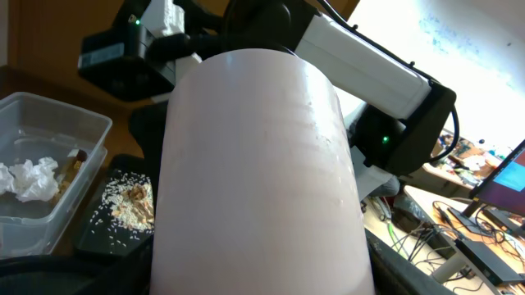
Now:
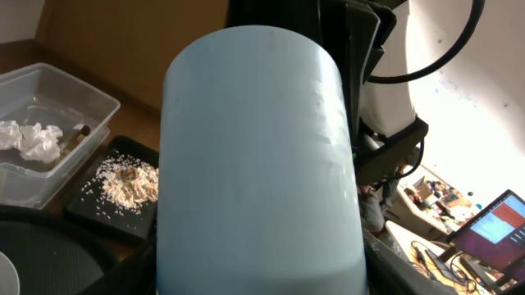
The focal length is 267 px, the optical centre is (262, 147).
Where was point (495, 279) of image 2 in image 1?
[519, 223]
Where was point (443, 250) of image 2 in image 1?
[466, 205]
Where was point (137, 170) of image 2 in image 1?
[144, 187]
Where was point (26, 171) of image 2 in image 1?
[23, 220]
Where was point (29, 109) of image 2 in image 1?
[17, 144]
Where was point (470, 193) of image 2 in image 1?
[481, 141]
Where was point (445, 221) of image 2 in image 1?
[460, 173]
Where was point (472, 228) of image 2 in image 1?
[494, 180]
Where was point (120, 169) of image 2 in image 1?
[127, 189]
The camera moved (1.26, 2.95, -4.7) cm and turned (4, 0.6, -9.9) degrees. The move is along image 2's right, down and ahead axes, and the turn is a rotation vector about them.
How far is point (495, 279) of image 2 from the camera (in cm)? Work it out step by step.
Same point in image 1: (519, 223)
Lens distortion: small
With the camera's turn undone = (519, 223) rotated by (-4, -0.6, 9.9) degrees = (502, 287)
Parallax in y = 287 - 279 = 8 px, too small to triangulate
Estimated depth ≈ 169.2 cm
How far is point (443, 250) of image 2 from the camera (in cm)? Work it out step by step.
Same point in image 1: (466, 205)
Lens distortion: small
With the camera's turn undone = (466, 205) rotated by (-4, -0.6, 9.9) degrees = (451, 259)
Parallax in y = 259 - 250 = 9 px, too small to triangulate
Estimated depth ≈ 159.8 cm
